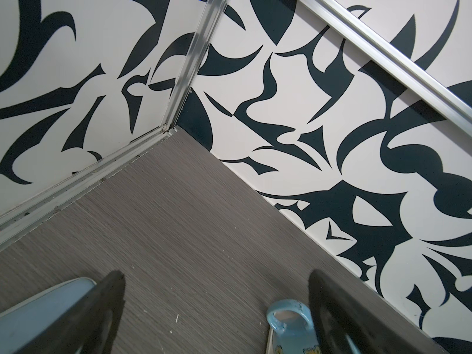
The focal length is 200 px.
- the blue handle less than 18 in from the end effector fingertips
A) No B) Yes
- B
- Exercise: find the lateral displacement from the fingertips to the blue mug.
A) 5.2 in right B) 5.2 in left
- A
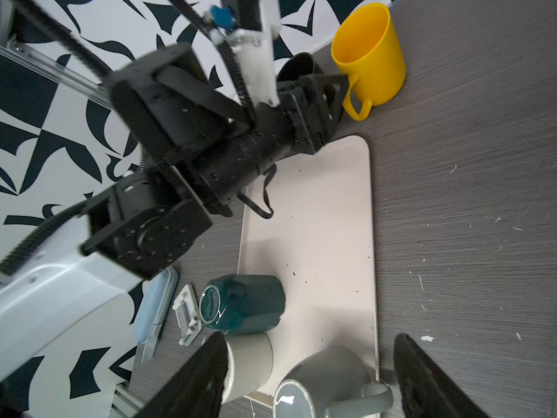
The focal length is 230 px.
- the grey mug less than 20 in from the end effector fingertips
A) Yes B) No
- A
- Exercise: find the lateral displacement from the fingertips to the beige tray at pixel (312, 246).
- 0.3 in right
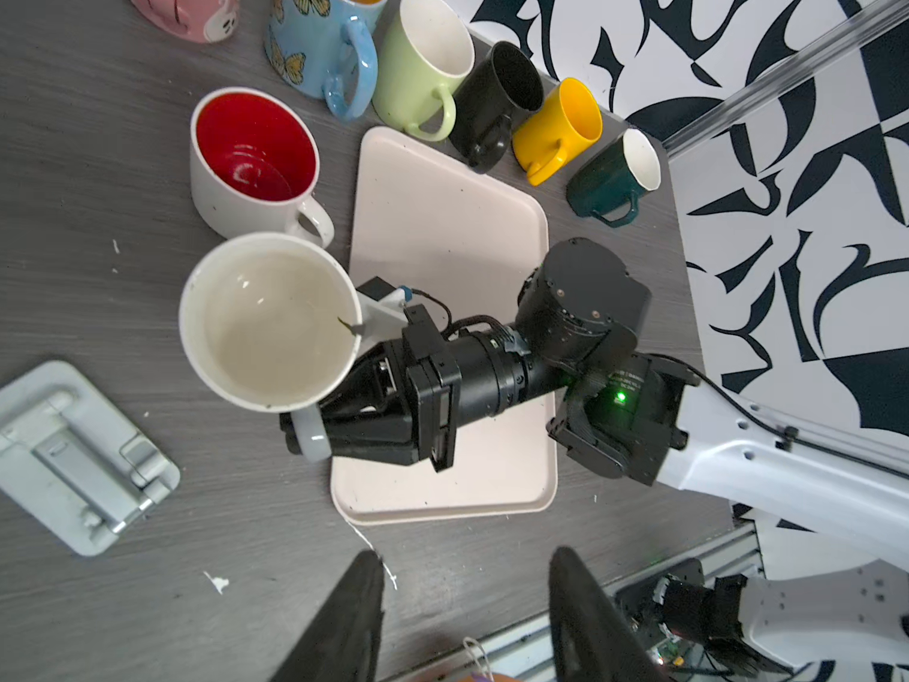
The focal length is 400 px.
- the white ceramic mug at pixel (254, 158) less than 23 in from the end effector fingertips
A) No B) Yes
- B
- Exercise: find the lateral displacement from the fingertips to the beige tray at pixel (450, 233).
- 0.4 in left
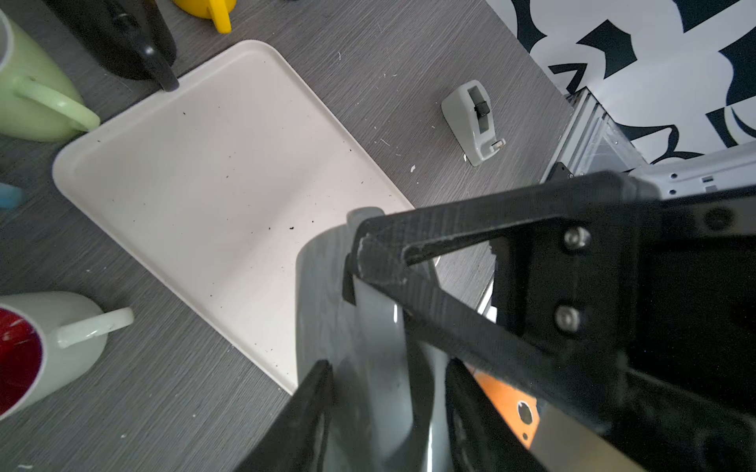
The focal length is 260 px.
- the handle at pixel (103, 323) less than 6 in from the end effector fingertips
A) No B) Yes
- A
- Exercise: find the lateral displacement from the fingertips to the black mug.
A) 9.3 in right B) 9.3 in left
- B
